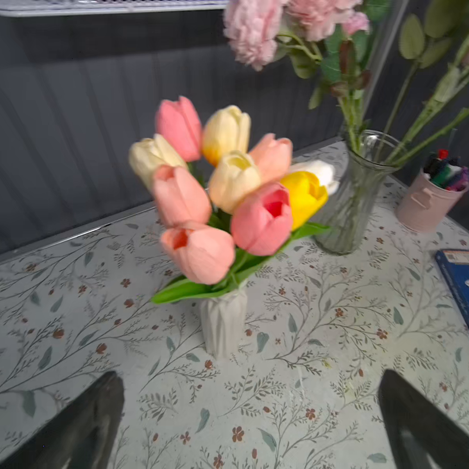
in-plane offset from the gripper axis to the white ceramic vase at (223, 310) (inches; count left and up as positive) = (1, -4)
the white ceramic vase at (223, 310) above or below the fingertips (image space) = above
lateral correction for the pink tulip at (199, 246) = left
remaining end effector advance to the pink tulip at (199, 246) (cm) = 6
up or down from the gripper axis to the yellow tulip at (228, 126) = up
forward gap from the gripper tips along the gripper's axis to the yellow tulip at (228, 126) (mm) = 134
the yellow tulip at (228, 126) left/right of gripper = left
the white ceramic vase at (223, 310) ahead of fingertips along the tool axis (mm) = 161
